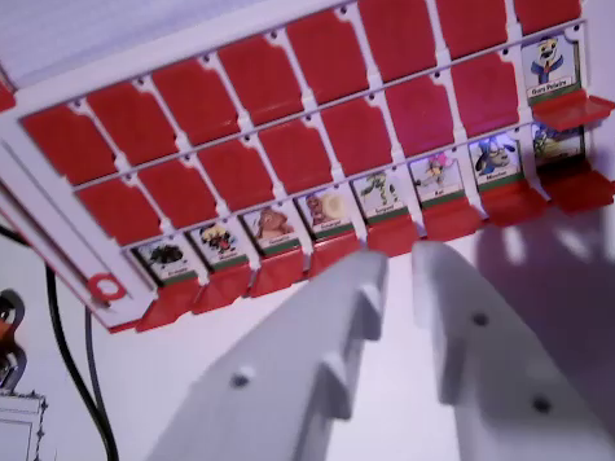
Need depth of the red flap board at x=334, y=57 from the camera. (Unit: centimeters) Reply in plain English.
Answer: In this image, the depth of the red flap board at x=334, y=57 is roughly 19.2 centimeters.
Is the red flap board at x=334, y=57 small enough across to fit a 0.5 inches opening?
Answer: No
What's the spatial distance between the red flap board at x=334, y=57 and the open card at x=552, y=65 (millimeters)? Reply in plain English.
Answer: The vector from the red flap board at x=334, y=57 to the open card at x=552, y=65 has a length of 100 millimeters.
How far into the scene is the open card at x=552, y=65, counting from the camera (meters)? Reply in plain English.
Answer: The open card at x=552, y=65 has a depth from the camera of 0.207 meters.
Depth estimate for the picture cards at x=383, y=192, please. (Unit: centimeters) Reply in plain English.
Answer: Seen from the camera, the picture cards at x=383, y=192 lies at a depth of 23.8 centimeters.
